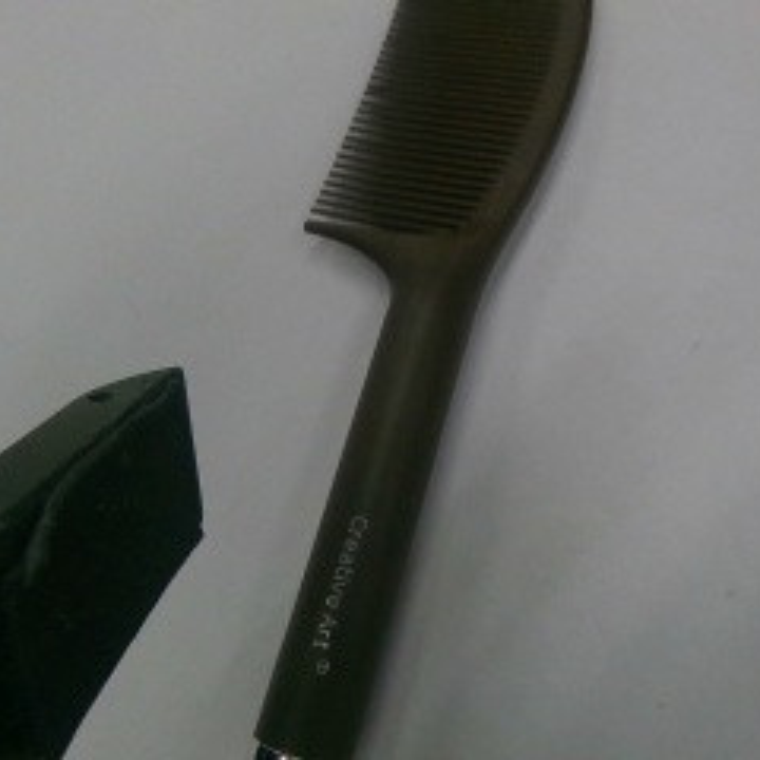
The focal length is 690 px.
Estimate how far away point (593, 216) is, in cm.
16.4
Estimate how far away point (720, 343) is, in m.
0.15
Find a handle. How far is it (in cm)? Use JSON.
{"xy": [321, 688], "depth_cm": 12.5}
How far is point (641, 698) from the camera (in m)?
0.14
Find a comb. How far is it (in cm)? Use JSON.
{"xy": [470, 93], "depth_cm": 16.8}
